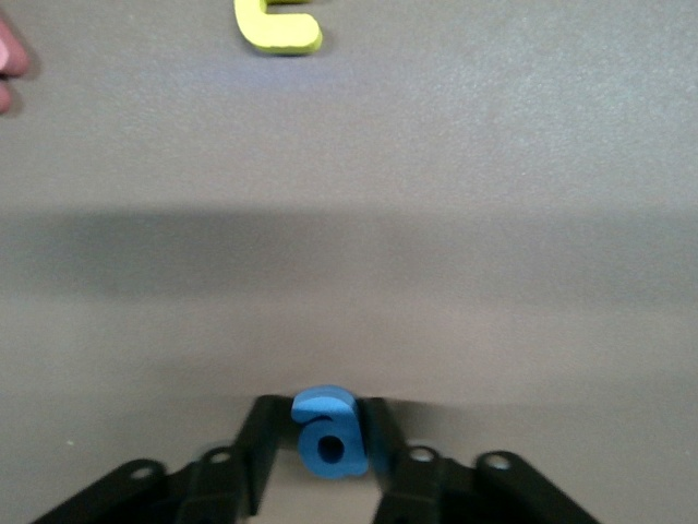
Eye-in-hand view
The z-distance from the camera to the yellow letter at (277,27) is 4.8 in.
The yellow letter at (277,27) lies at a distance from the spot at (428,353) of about 4.5 in.
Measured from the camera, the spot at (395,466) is 4.4 in away.
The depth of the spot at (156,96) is 5.3 in.
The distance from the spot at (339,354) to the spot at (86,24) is 5.3 in.
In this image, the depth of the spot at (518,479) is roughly 4.0 in.
